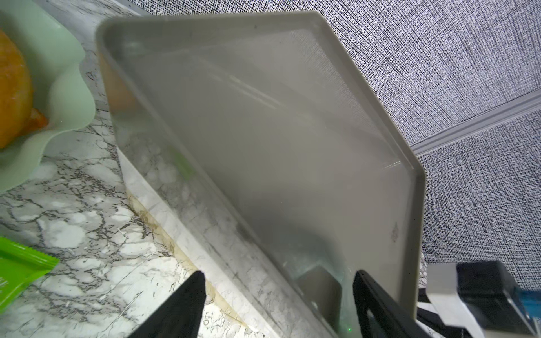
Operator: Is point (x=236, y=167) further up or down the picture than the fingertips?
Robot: up
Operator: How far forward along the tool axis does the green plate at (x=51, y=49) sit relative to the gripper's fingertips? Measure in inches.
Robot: 6.5 in
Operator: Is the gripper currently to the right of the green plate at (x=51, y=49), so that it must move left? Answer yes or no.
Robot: yes
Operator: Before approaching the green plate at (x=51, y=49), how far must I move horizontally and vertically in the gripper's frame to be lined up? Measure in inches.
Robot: left: 9.0 in, up: 4.1 in
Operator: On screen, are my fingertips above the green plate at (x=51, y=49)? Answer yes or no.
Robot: no
